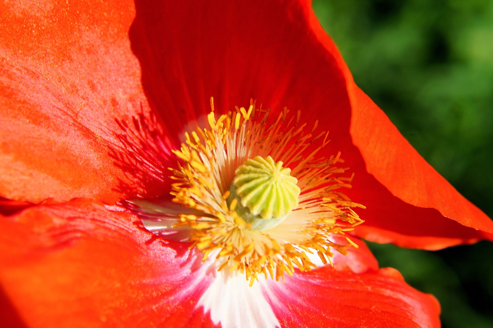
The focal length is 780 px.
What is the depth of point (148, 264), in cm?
13.7
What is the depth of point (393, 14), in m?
0.20
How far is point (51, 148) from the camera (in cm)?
13.8
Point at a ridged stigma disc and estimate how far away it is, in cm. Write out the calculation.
Location: (266, 188)
Edge pixels: (238, 166), (292, 208)
Size in the image = √((292 - 238)² + (208 - 166)²) = 68 px
Real size ≈ 1.2 cm
Distance from the camera = focal length · real size / size in the image = 780 · 1.2 / 68 = 13.8 cm
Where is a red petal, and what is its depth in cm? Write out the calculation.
Location: (351, 298)
Edge pixels: (265, 292), (438, 303)
Size in the image = √((438 - 265)² + (303 - 292)²) = 173 px
Real size ≈ 3.4 cm
Distance from the camera = focal length · real size / size in the image = 780 · 3.4 / 173 = 15.3 cm
